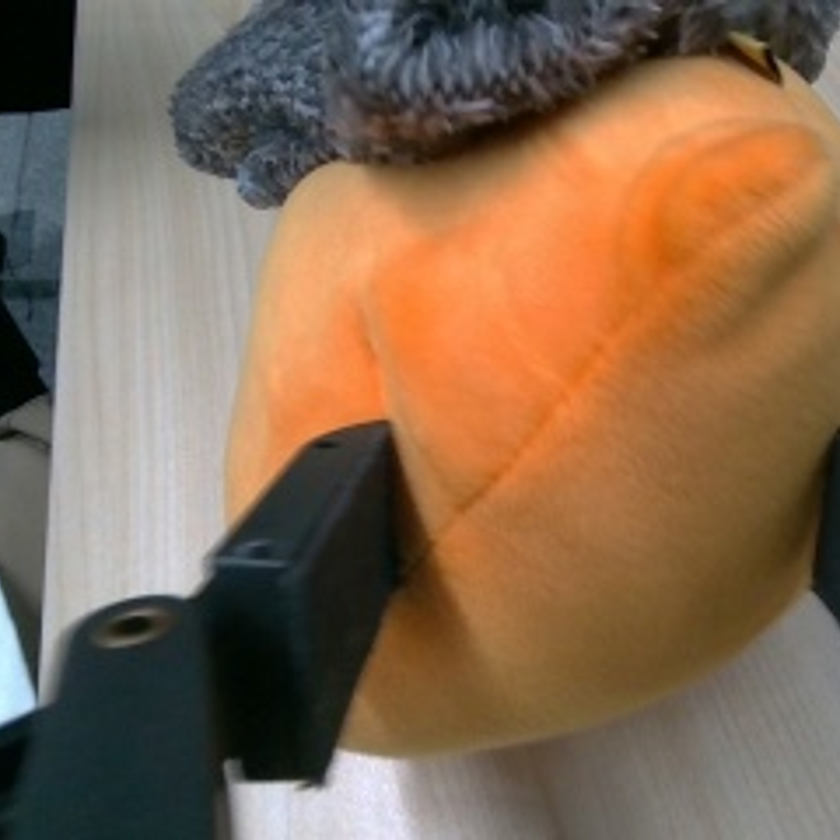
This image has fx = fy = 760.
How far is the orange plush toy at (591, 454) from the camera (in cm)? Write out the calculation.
Physical size: about 7.9 cm
Endpoints: (488, 139), (668, 691)
Size in the image = sqrt((668 - 488)^2 + (691 - 139)^2) = 581 px
Distance from the camera = focal length * physical size / size in the image = 760 * 7.9 / 581 = 10.3 cm
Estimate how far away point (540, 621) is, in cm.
8.8
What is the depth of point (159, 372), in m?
0.224
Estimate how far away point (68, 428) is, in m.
0.216
